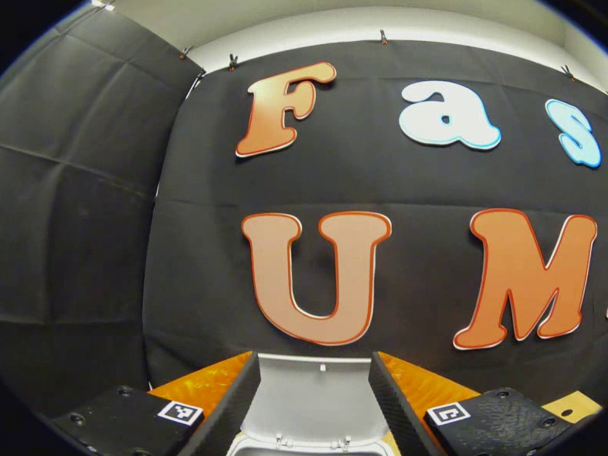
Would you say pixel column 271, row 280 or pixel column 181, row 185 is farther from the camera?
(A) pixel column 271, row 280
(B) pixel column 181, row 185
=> B
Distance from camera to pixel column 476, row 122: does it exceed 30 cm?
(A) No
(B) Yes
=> B
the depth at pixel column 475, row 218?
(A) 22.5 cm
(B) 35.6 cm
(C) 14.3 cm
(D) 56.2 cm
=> B
